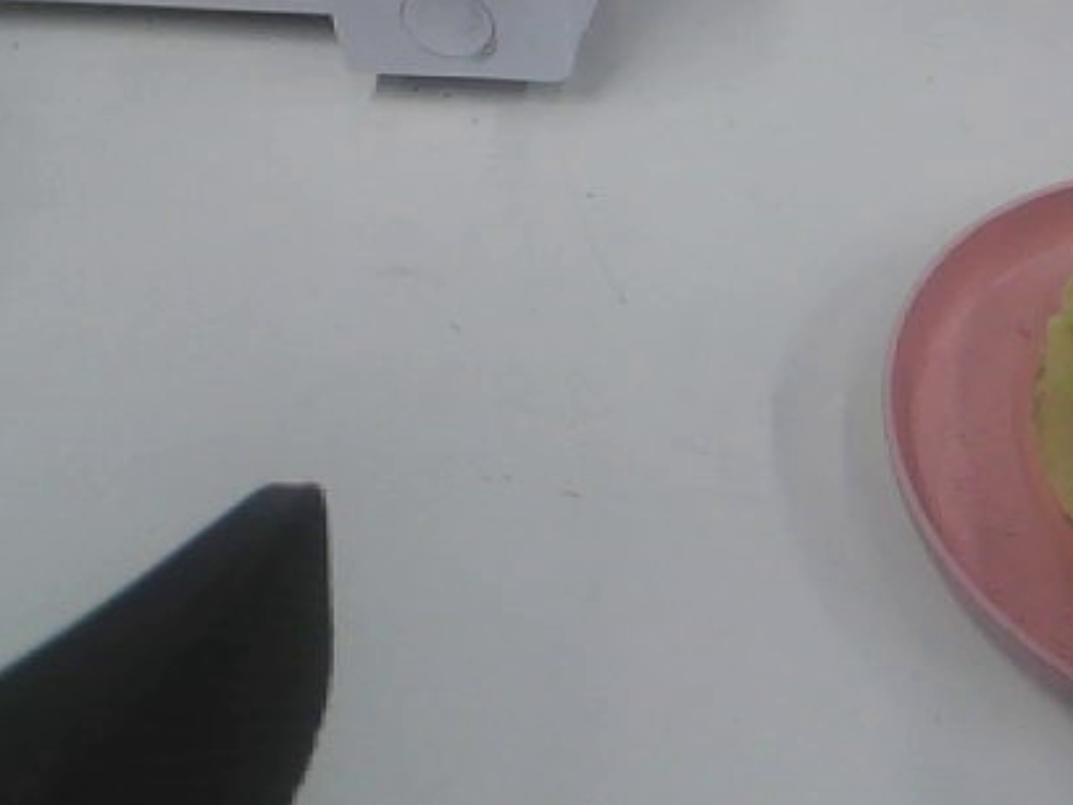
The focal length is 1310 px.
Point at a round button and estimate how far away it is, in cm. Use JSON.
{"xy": [445, 22], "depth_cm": 50.7}
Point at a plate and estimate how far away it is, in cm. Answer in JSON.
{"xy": [1008, 548], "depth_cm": 40.1}
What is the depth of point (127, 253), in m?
0.493
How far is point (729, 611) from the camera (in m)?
0.395
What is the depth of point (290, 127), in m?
0.537
